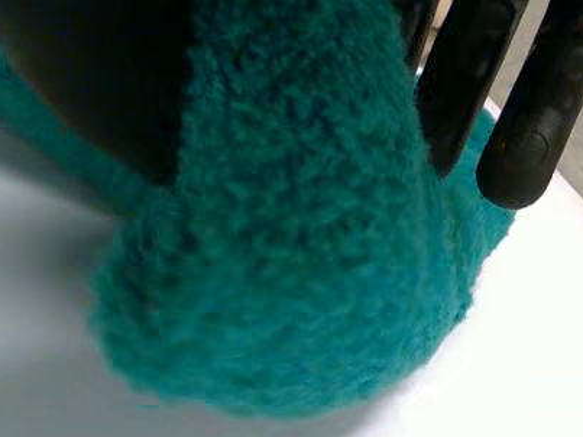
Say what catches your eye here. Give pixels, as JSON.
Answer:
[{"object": "green towel", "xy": [300, 213]}]

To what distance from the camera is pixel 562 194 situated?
1.824 feet

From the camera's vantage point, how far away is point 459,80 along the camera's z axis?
123 mm

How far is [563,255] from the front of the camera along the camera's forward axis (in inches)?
14.69

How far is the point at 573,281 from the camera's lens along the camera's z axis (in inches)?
13.46

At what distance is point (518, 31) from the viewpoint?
28.61 inches
